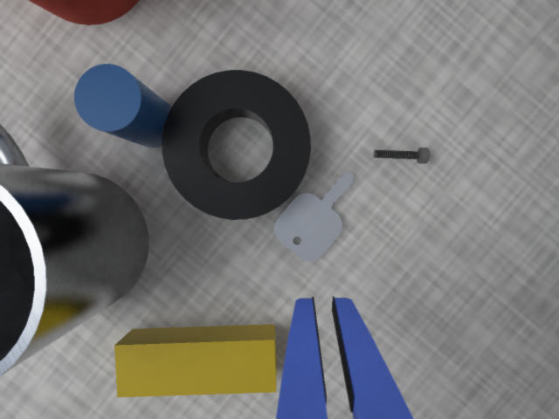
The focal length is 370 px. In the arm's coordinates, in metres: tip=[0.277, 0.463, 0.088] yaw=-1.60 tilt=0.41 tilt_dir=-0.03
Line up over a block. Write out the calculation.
Block: pixel (196, 360)
Where the gripper would land: (309, 267)
Gap right in the image ≈ -0.052 m
Gap up in the image ≈ -0.037 m
Image right, in the arm's axes = (cos(yaw), sin(yaw)) = (cos(-1.60), sin(-1.60)) = (-0.029, -1.000)
Image up, in the arm's axes = (-sin(yaw), cos(yaw)) = (1.000, -0.029)
Move = gap right × image right + gap up × image up = -0.052 × (-0.029, -1.000) + (-0.037) × (1.000, -0.029) = (-0.035, 0.053) m
Target = tip + move = (0.277, 0.463) + (-0.035, 0.053) = (0.242, 0.516) m
Distance to move = √((-0.035)² + 0.053²) = 0.064 m
Lined up to begin with (within 0.02 m)? 0.064 ≥ 0.02, so no
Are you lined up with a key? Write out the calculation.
Key: pixel (312, 222)
Where the gripper would land: (309, 267)
Gap right in the image ≈ 0.001 m
Gap up in the image ≈ 0.023 m
Image right, in the arm's axes = (cos(yaw), sin(yaw)) = (cos(-1.60), sin(-1.60)) = (-0.029, -1.000)
Image up, in the arm's axes = (-sin(yaw), cos(yaw)) = (1.000, -0.029)
Move = gap right × image right + gap up × image up = 0.001 × (-0.029, -1.000) + 0.023 × (1.000, -0.029) = (0.023, -0.002) m
Target = tip + move = (0.277, 0.463) + (0.023, -0.002) = (0.300, 0.461) m
Distance to move = √(0.023² + (-0.002)²) = 0.023 m
Lined up (within 0.02 m)? 0.023 ≥ 0.02, so no
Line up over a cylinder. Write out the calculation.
Cylinder: pixel (120, 105)
Where the gripper would land: (309, 267)
Gap right in the image ≈ -0.070 m
Gap up in the image ≈ 0.069 m
Image right, in the arm's axes = (cos(yaw), sin(yaw)) = (cos(-1.60), sin(-1.60)) = (-0.029, -1.000)
Image up, in the arm's axes = (-sin(yaw), cos(yaw)) = (1.000, -0.029)
Move = gap right × image right + gap up × image up = -0.070 × (-0.029, -1.000) + 0.069 × (1.000, -0.029) = (0.071, 0.068) m
Target = tip + move = (0.277, 0.463) + (0.071, 0.068) = (0.348, 0.531) m
Distance to move = √(0.071² + 0.068²) = 0.098 m
Lined up to begin with (within 0.02 m)? 0.098 ≥ 0.02, so no
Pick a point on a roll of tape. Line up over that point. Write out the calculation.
Roll of tape: pixel (220, 107)
Where the gripper would land: (309, 267)
Gap right in the image ≈ -0.039 m
Gap up in the image ≈ 0.074 m
Image right, in the arm's axes = (cos(yaw), sin(yaw)) = (cos(-1.60), sin(-1.60)) = (-0.029, -1.000)
Image up, in the arm's axes = (-sin(yaw), cos(yaw)) = (1.000, -0.029)
Move = gap right × image right + gap up × image up = -0.039 × (-0.029, -1.000) + 0.074 × (1.000, -0.029) = (0.075, 0.037) m
Target = tip + move = (0.277, 0.463) + (0.075, 0.037) = (0.352, 0.500) m
Distance to move = √(0.075² + 0.037²) = 0.084 m
Lined up to begin with (within 0.02 m)? 0.084 ≥ 0.02, so no
